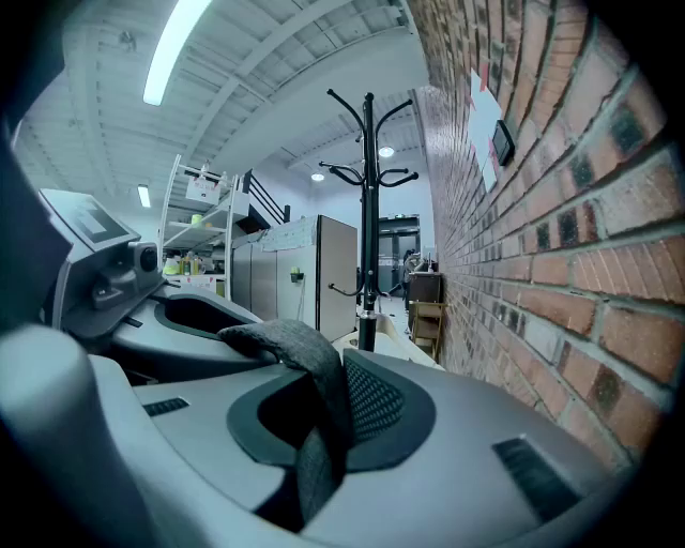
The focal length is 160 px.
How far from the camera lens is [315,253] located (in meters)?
1.911

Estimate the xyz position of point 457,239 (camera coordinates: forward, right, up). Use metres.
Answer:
(1.032, 0.851, 0.256)

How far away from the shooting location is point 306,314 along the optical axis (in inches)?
78.58

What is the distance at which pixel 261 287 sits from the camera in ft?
8.494

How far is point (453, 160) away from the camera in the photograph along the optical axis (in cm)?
80.2

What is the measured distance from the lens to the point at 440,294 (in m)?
1.977

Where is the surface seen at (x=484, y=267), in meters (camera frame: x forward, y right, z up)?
(0.510, 0.553, 0.027)

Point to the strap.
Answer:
[305,354]

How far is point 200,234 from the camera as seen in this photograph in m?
1.292

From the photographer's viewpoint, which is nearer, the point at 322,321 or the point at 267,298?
the point at 322,321

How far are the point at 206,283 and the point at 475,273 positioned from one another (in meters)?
1.751

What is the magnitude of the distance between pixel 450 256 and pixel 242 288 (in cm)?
351.1

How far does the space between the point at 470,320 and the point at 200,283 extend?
5.785ft

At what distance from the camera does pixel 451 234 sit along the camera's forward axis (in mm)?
1315

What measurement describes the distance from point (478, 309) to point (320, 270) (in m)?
1.600

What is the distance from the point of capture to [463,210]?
30.40 inches

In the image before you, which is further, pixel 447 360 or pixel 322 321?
pixel 322 321

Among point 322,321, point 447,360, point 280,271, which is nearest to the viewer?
point 447,360
